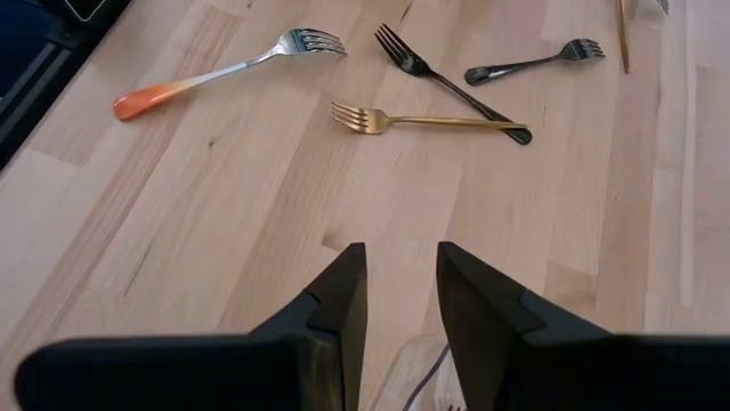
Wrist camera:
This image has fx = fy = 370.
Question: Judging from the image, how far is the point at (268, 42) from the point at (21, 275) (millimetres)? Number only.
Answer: 261

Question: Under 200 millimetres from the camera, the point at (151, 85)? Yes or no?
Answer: No

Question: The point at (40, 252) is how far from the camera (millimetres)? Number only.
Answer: 256

